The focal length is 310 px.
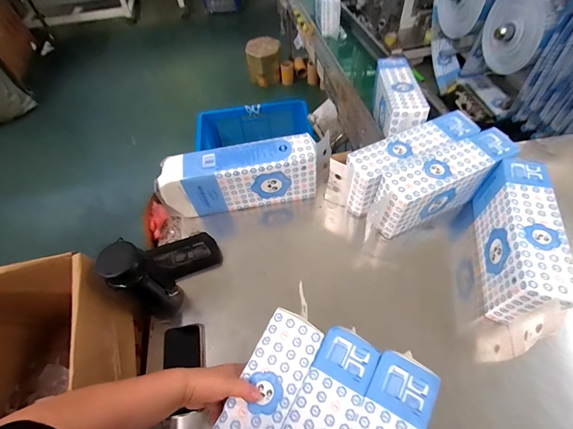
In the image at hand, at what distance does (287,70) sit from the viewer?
7.704 feet

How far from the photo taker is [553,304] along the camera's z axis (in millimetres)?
536

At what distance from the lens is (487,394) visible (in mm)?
628

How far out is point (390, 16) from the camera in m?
2.21

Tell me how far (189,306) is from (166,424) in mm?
225

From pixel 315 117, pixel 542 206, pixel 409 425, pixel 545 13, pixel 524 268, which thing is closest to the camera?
pixel 409 425

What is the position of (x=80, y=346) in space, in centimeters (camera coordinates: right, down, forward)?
(-35.0, 22.4, 52.6)

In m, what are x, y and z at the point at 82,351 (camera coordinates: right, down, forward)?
(-0.348, 0.233, 0.528)

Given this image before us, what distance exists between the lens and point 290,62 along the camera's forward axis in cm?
233.4

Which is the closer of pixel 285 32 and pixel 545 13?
pixel 545 13

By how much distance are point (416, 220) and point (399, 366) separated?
0.39 m

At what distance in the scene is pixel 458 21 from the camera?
1.85 metres

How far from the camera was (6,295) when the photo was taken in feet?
2.01

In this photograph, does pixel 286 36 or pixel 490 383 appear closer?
pixel 490 383

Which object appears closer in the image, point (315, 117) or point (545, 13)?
point (315, 117)

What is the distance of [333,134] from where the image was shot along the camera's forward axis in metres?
1.24

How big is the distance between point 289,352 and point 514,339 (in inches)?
18.66

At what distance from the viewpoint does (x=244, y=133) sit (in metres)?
1.61

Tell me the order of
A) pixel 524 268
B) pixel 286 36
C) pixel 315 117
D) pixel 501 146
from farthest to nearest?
pixel 286 36 > pixel 315 117 > pixel 501 146 > pixel 524 268

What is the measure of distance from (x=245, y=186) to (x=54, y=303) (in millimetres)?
491

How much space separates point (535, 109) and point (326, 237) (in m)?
1.39

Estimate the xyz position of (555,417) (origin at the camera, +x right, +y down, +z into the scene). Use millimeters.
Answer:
(505, 381, 583)

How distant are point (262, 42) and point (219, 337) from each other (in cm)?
213.8
